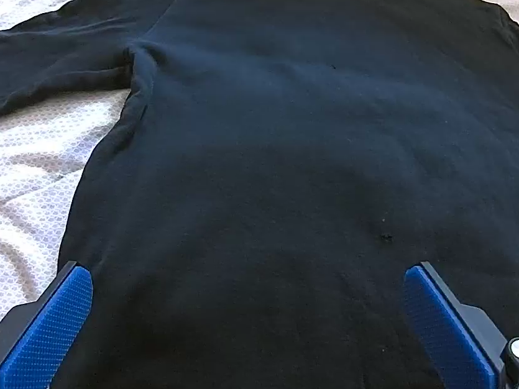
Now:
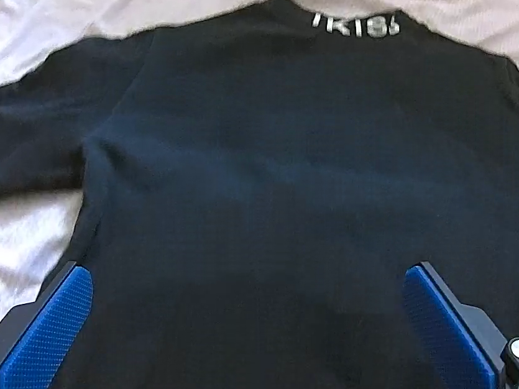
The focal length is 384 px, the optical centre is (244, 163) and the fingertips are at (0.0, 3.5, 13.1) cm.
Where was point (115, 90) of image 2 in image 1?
[155, 11]
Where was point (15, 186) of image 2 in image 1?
[61, 86]
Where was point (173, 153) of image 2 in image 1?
[210, 56]
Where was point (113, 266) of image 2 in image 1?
[159, 140]
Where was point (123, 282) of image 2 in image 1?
[166, 154]
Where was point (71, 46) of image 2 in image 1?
out of view
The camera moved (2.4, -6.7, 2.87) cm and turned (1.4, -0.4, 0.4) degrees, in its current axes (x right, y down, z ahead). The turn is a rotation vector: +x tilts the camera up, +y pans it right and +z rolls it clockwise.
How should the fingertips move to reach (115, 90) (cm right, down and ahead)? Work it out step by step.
In image 1: (155, 11)
Lens distortion: too large to triangulate
Estimated depth ≈ 28.8 cm
Right of the camera ≈ -10.2 cm
Down from the camera ≈ -5.8 cm
From the fingertips = (right, down, depth) - fingertips = (-10.2, -5.8, 28.8) - (0.0, 3.5, 13.1) = (-10.2, -9.3, 15.7) cm
Between the fingers? no
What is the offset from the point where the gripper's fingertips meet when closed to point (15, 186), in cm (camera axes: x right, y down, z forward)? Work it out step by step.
In image 1: (61, 86)
Lens distortion: too large to triangulate
Estimated depth ≈ 23.3 cm
Right of the camera ≈ -15.9 cm
Down from the camera ≈ 1.6 cm
From the fingertips = (right, down, depth) - fingertips = (-15.9, 1.6, 23.3) - (0.0, 3.5, 13.1) = (-15.9, -1.9, 10.2) cm
Between the fingers? no
